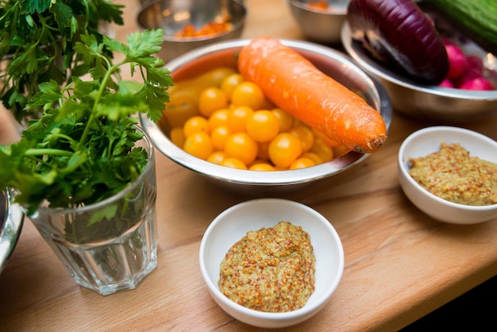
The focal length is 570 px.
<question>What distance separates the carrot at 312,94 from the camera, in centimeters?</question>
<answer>The carrot at 312,94 sits about 48.1 centimeters away.</answer>
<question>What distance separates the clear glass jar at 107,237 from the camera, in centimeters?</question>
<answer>The clear glass jar at 107,237 sits about 38.5 centimeters away.</answer>
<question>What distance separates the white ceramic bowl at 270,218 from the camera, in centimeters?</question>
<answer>The white ceramic bowl at 270,218 sits about 44.5 centimeters away.</answer>
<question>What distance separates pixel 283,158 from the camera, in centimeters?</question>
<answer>Pixel 283,158 sits about 47.1 centimeters away.</answer>
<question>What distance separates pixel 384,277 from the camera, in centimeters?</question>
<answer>Pixel 384,277 sits about 43.1 centimeters away.</answer>
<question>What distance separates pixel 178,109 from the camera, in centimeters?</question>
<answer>Pixel 178,109 sits about 53.2 centimeters away.</answer>
